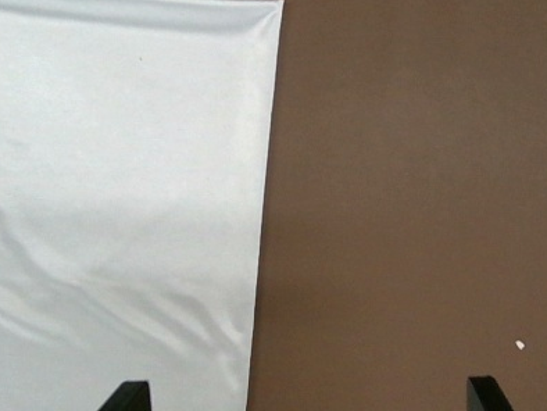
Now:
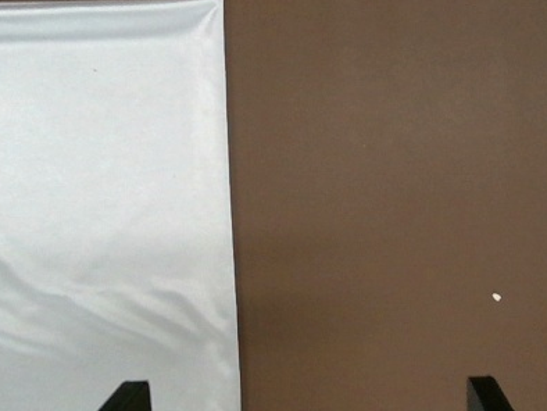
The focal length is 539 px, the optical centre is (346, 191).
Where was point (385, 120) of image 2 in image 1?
[430, 149]
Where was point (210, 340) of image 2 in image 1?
[222, 351]
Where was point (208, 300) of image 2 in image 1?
[226, 310]
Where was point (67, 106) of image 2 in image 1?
[107, 92]
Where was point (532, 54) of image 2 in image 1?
out of view
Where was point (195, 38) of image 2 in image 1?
[248, 39]
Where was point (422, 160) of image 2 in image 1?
[463, 195]
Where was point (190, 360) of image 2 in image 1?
[199, 368]
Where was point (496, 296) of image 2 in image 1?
[518, 342]
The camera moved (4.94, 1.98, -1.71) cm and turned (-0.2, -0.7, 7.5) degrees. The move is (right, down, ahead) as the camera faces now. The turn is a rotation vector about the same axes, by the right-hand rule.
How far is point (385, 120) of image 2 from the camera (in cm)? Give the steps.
Match in image 1: (430, 149)
Lens distortion: small
With the camera's turn undone = (430, 149) rotated by (0.2, 0.7, -7.5) degrees = (430, 136)
Parallax in x = 430 - 385 = 45 px
Pixels from centre = 430 - 346 = 84 px
Depth = (focal length × move right - pixels from centre × move ahead) / parallax = (539 × 4.94 - 84 × (-1.71)) / 45 = (2662.66 - (-143.64)) / 45 = 2806.3 / 45 = 62.4 cm
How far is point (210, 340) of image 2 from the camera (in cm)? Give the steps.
Match in image 1: (222, 351)
Lens distortion: small
With the camera's turn undone = (222, 351) rotated by (0.2, 0.7, -7.5) degrees = (251, 363)
Parallax in x = 251 - 210 = 41 px
Pixels from centre = 251 - 346 = -95 px
Depth = (focal length × move right - pixels from centre × move ahead) / parallax = (539 × 4.94 - (-95) × (-1.71)) / 41 = (2662.66 - 162.45) / 41 = 2500.21 / 41 = 61.0 cm
